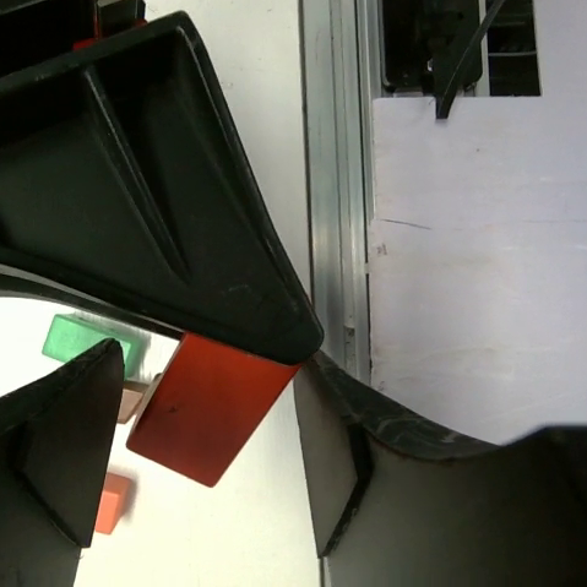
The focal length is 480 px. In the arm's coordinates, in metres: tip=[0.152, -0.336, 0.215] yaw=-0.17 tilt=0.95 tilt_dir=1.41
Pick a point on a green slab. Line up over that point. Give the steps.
Green slab: at (70, 335)
Spot straight below the gripper: (206, 351)
Gap right in the picture ~ -0.104 m
Gap up in the picture ~ 0.002 m
Picture right, in the arm's axes = (cos(yaw), sin(yaw)) = (cos(-0.17), sin(-0.17)) = (0.986, -0.169)
Picture up, in the arm's axes = (-sin(yaw), cos(yaw)) = (0.169, 0.986)
Move = gap right * picture right + gap up * picture up = -0.104 * (0.986, -0.169) + 0.002 * (0.169, 0.986) = (-0.102, 0.020) m
Goal = tip + move = (0.152, -0.336) + (-0.102, 0.020) = (0.050, -0.316) m
Length of the move = sqrt((-0.102)**2 + 0.020**2) = 0.104 m
Lined up already (within 0.02 m)? 0.104 >= 0.02, so no
